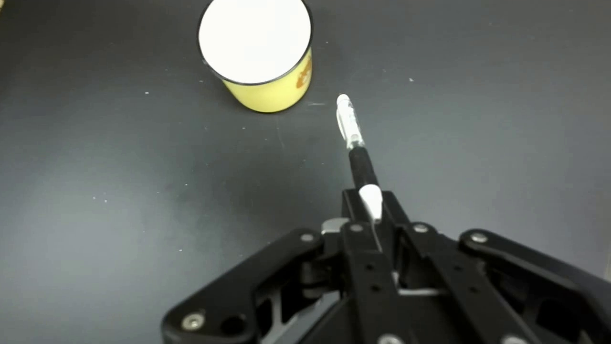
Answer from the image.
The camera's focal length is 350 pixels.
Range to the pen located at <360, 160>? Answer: About 0.181 m.
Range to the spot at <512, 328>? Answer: About 0.073 m.
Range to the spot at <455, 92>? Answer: About 0.356 m.
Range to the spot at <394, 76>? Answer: About 0.363 m.
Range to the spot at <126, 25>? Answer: About 0.393 m.
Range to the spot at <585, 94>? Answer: About 0.348 m.
